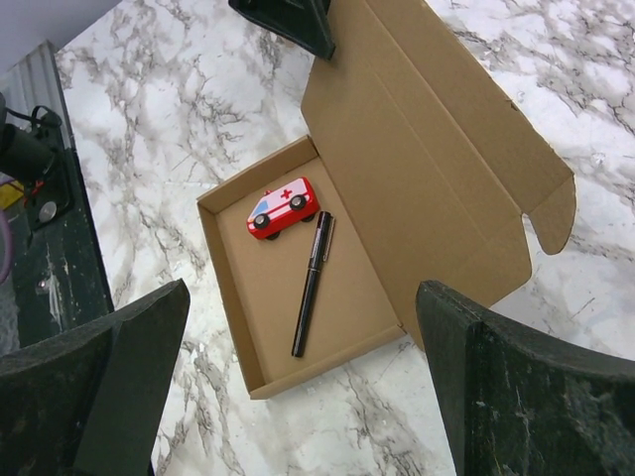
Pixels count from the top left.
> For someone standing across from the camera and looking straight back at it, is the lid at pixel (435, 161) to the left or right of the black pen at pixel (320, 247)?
left
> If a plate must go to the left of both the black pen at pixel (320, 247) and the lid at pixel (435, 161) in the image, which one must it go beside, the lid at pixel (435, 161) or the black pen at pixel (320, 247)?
the black pen
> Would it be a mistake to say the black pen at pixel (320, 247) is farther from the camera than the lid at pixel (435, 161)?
no
